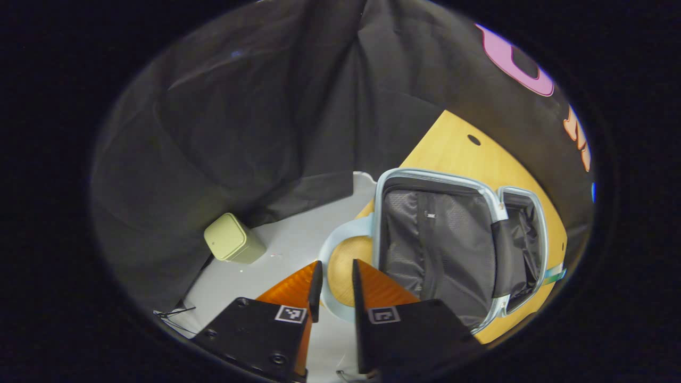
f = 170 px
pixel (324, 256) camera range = 15 cm.
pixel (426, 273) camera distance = 17 cm.
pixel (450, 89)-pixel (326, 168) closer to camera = Pixel (450, 89).
